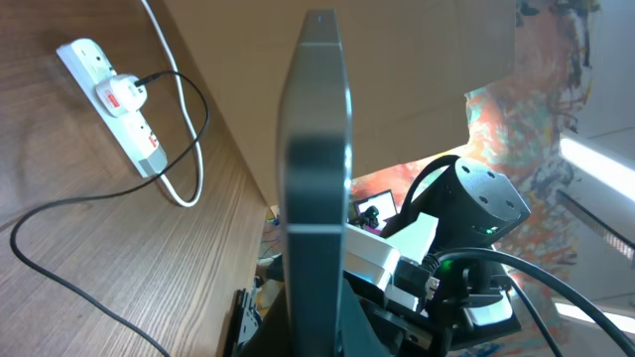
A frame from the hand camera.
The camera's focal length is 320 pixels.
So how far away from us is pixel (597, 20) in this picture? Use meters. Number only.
2.07
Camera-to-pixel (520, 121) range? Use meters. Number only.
2.37
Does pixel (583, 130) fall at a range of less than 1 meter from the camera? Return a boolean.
false
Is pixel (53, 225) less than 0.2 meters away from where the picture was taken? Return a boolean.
false
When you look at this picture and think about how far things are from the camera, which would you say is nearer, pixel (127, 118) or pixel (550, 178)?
pixel (127, 118)
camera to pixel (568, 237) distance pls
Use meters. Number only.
2.90
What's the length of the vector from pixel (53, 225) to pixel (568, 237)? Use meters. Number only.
3.65
